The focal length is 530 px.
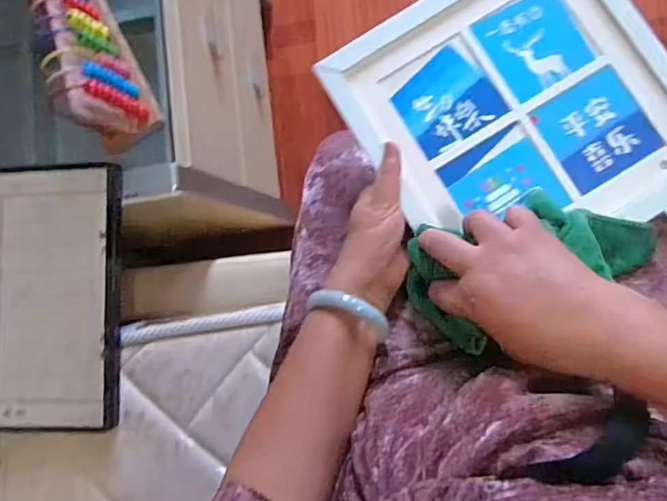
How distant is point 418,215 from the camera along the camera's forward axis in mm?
468

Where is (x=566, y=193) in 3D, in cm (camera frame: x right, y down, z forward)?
(21.1, -5.2, 45.7)

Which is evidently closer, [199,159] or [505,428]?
[505,428]

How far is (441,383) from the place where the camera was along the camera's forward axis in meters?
0.409

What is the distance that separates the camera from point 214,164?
0.758m

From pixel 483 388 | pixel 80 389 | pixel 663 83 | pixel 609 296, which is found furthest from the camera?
pixel 80 389

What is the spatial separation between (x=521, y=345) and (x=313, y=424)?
6.74 inches

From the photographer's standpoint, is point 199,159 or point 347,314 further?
point 199,159

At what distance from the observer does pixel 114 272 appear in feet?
1.961

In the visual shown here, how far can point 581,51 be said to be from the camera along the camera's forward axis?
45.7 cm

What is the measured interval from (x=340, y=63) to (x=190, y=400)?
39.9 cm

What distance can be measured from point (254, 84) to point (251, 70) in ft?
0.084

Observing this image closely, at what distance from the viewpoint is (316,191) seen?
0.550 meters

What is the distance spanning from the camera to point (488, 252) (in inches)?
14.61

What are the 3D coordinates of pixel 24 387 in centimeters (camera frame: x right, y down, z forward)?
(-33.1, 14.3, 61.9)

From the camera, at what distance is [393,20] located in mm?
484

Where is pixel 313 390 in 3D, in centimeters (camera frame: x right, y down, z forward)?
(-1.4, 10.7, 42.7)

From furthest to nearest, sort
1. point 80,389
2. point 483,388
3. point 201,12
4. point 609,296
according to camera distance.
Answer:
point 201,12, point 80,389, point 483,388, point 609,296

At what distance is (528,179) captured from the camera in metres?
0.463

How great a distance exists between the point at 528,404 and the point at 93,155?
669 mm

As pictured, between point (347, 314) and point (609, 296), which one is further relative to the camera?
point (347, 314)

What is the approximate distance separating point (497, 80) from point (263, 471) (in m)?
0.379

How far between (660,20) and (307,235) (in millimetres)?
930
